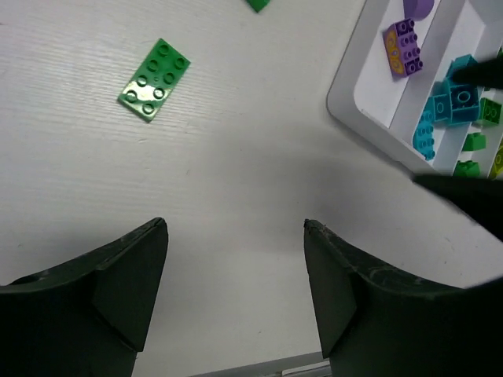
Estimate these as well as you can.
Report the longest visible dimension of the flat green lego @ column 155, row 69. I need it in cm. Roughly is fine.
Best guess, 6 cm.
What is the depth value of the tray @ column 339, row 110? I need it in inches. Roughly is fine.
Around 13 in.
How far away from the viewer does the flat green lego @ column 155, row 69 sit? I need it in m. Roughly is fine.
About 0.25 m from the camera.
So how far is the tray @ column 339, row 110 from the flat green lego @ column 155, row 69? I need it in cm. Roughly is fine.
Straight line: 19 cm.
